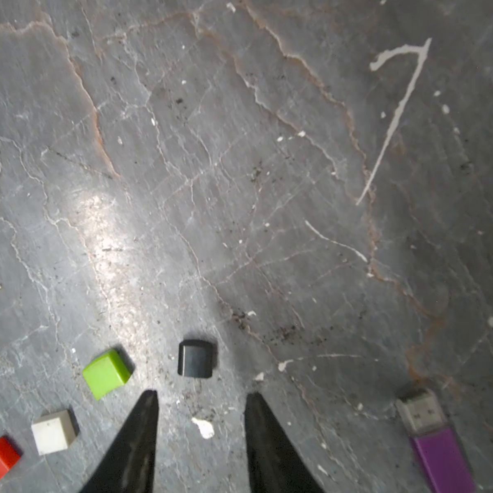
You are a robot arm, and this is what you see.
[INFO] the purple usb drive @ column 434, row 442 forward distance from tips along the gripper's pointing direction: 0.012 m
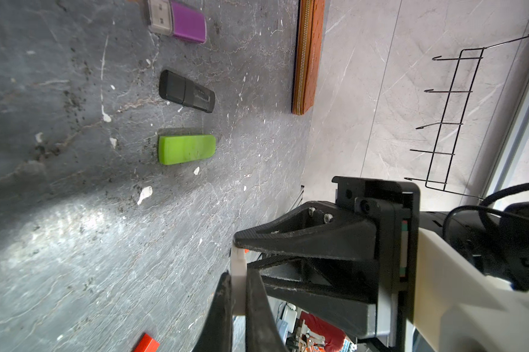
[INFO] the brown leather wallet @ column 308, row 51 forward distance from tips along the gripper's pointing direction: 0.342 m
